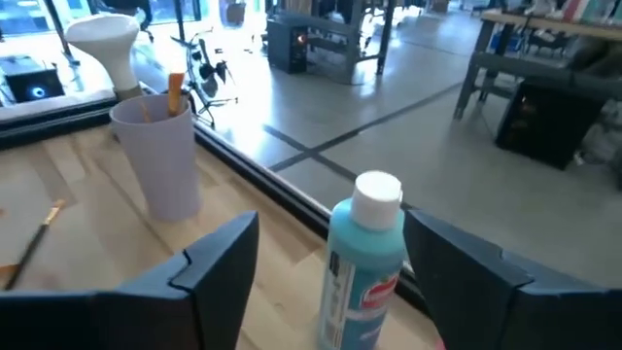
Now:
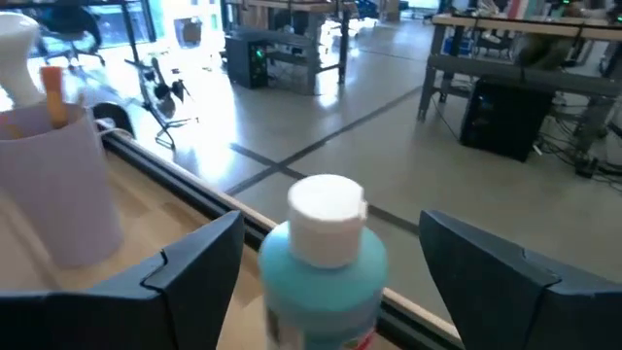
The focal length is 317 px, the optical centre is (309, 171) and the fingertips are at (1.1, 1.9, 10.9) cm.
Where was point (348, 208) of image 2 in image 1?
[391, 194]
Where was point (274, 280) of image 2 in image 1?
[340, 231]
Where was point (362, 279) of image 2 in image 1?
[394, 239]
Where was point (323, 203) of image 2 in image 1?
[378, 190]
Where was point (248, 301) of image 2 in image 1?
[298, 260]
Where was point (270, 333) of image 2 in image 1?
[331, 268]
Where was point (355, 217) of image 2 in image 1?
[395, 200]
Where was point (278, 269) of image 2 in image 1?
[343, 225]
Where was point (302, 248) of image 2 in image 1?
[360, 215]
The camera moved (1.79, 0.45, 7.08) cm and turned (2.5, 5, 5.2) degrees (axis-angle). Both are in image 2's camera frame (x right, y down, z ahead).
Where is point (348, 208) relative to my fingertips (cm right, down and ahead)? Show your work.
In image 1: (391, 194)
Lens distortion: small
Without the rotation = (391, 194) rotated by (-2.5, -5, -5.2) degrees = (365, 201)
Shift in x = 365 − 348 = 17 px
Pixels from centre = 365 − 309 = 56 px
Depth = (focal length × move right − pixels from centre × move ahead) ÷ shift = (317 × 1.79 − 56 × 7.08) ÷ 17 = (567.43 − 396.48) ÷ 17 = 170.95 ÷ 17 = 10.1 cm
Right of the camera = (x − centre x) × depth ÷ focal length = (348 − 309) × 10.1 ÷ 317 = 1.2 cm
Down from the camera = (y − centre y) × depth ÷ focal length = (208 − 171) × 10.1 ÷ 317 = 1.2 cm
From the fingertips = (right, down, depth) − fingertips = (1.2, 1.2, 10.1) − (1.1, 1.9, 10.9) = (0.1, -0.7, -0.8) cm
Between the fingers? yes
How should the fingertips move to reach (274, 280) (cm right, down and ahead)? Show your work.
In image 1: (340, 231)
Lens distortion: small
Without the rotation = (340, 231) rotated by (-2.5, -5, -5.2) degrees = (318, 243)
Shift in x = 318 − 274 = 44 px
Pixels from centre = 318 − 309 = 9 px
Depth = (focal length × move right − pixels from centre × move ahead) ÷ shift = (317 × 1.79 − 9 × 7.08) ÷ 44 = (567.43 − 63.72) ÷ 44 = 503.71 ÷ 44 = 11.4 cm
Right of the camera = (x − centre x) × depth ÷ focal length = (274 − 309) × 11.4 ÷ 317 = -1.3 cm
Down from the camera = (y − centre y) × depth ÷ focal length = (280 − 171) × 11.4 ÷ 317 = 3.9 cm
From the fingertips = (right, down, depth) − fingertips = (-1.3, 3.9, 11.4) − (1.1, 1.9, 10.9) = (-2.4, 2.0, 0.5) cm
Between the fingers? no
